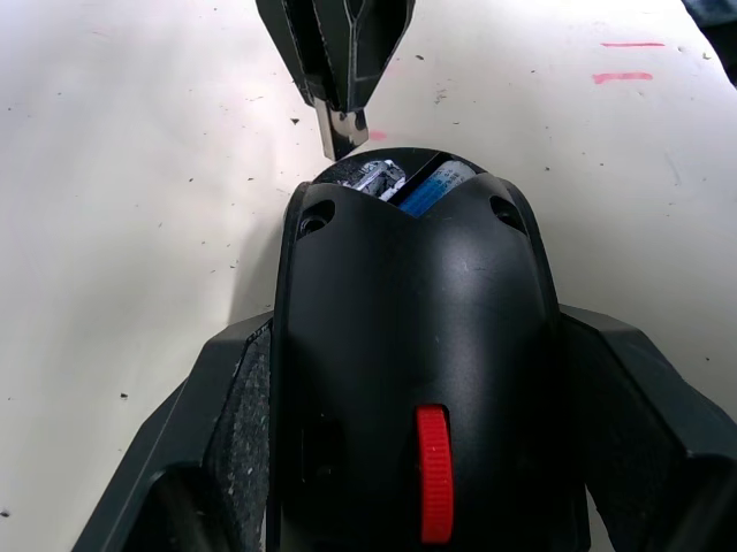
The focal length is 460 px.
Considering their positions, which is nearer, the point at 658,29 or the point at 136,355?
the point at 136,355

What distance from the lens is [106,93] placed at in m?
0.161

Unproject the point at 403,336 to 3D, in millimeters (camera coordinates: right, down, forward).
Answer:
(6, 11, 80)

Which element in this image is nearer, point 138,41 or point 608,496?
point 608,496

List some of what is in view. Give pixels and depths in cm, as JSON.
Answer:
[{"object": "mouse", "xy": [419, 346], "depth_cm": 8.0}]

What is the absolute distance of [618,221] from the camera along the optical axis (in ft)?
0.413

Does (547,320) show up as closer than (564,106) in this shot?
Yes

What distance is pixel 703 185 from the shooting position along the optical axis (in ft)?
0.432

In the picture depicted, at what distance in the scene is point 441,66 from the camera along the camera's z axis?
0.166m

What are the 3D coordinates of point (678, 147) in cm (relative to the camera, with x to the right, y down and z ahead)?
(9.6, -4.0, 14.1)

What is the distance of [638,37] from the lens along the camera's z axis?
0.172 m

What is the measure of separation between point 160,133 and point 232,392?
0.392 ft

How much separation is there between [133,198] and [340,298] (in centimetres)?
8.7

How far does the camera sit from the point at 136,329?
4.42 inches

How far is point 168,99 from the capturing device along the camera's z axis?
0.519ft

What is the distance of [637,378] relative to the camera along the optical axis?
62 mm

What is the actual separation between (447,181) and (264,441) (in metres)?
0.066

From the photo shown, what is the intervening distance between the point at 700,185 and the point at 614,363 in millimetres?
98
